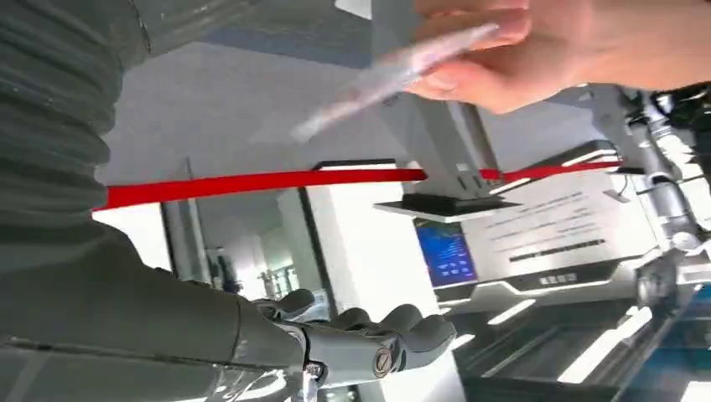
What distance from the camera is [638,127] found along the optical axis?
152.6 centimetres

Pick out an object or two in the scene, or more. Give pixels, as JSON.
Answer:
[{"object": "card", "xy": [391, 72]}]

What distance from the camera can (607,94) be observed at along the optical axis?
261.4 cm

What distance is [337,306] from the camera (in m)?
3.45
